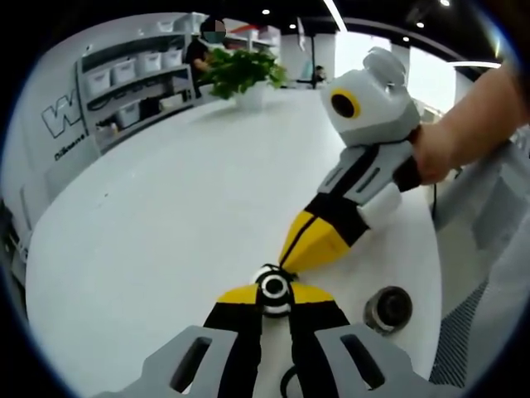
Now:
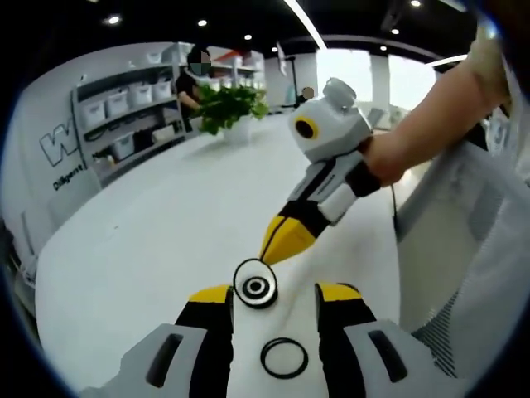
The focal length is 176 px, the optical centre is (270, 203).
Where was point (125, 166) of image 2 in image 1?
[129, 133]
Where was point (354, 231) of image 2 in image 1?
[393, 221]
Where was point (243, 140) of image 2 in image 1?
[258, 108]
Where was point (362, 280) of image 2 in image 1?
[405, 284]
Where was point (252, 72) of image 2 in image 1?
[268, 46]
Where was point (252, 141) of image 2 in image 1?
[267, 110]
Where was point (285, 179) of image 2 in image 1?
[308, 150]
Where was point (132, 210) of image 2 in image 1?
[127, 177]
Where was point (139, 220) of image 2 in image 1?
[132, 188]
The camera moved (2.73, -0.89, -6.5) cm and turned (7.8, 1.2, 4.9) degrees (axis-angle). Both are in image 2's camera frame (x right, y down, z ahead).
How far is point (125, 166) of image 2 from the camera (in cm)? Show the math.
Match in image 1: (129, 133)
Lens distortion: too large to triangulate
Depth by eye ≈ 173.2 cm
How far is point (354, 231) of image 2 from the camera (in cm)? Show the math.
Match in image 1: (393, 221)
Lens distortion: too large to triangulate
Depth by eye ≈ 25.3 cm
